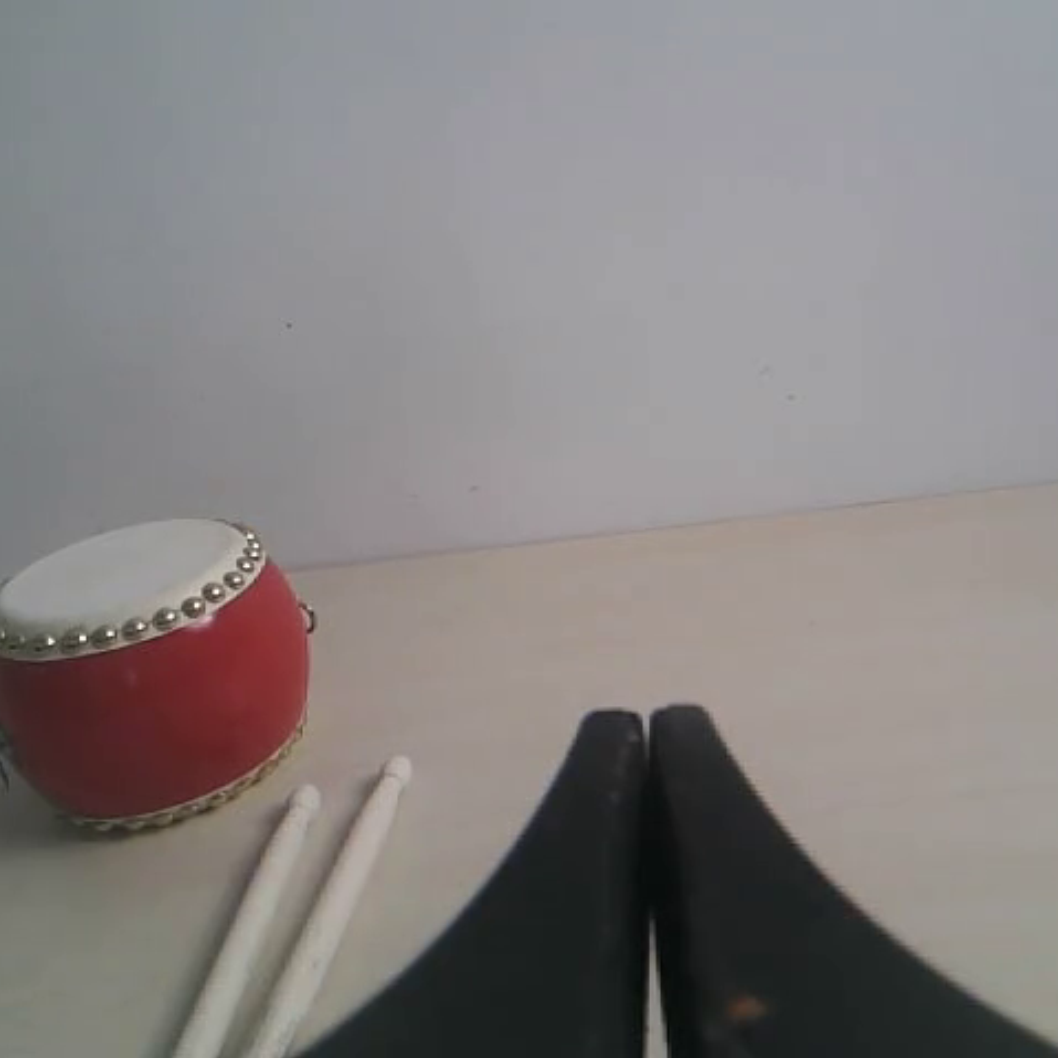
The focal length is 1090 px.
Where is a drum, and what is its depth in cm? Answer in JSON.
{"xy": [142, 657], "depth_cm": 45.7}
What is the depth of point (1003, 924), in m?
0.380
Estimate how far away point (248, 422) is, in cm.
68.0
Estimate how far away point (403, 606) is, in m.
0.654
